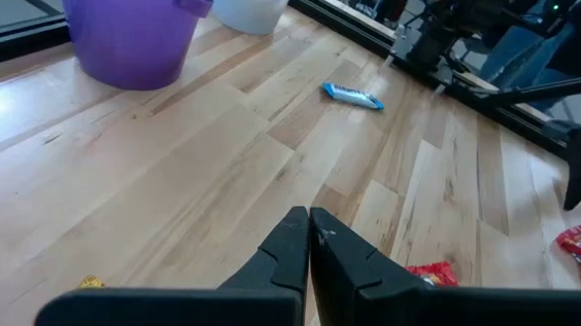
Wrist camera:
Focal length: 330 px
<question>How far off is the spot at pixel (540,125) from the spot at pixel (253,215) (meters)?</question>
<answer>Around 0.615 meters.</answer>
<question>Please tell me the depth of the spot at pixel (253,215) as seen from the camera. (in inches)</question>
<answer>Somewhere near 11.4 inches.</answer>
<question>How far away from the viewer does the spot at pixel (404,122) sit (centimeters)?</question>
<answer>The depth is 49.9 centimeters.</answer>
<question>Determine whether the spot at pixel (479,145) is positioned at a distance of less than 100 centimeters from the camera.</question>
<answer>yes</answer>
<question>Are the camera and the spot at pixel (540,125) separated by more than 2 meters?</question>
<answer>no</answer>
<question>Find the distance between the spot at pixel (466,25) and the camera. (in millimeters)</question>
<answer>The spot at pixel (466,25) sits about 558 millimeters away.</answer>
